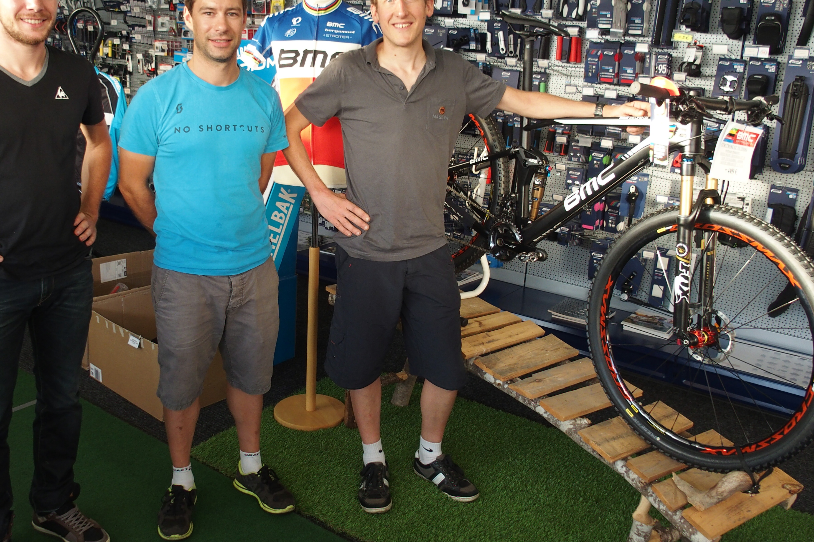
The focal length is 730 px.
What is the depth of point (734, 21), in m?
3.31
